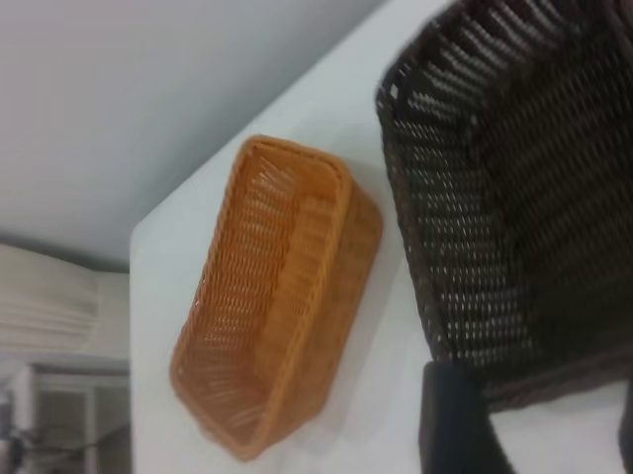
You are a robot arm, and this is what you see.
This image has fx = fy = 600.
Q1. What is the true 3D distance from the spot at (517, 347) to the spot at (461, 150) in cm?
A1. 17.5 cm

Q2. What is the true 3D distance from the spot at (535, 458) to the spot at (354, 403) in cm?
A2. 18.2 cm

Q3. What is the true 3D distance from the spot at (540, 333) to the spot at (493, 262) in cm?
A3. 6.0 cm

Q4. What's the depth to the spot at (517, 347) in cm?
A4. 41.3 cm

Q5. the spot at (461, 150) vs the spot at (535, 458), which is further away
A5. the spot at (461, 150)

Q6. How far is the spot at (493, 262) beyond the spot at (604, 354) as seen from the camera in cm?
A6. 14.0 cm

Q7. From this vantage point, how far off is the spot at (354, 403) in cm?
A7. 56.5 cm

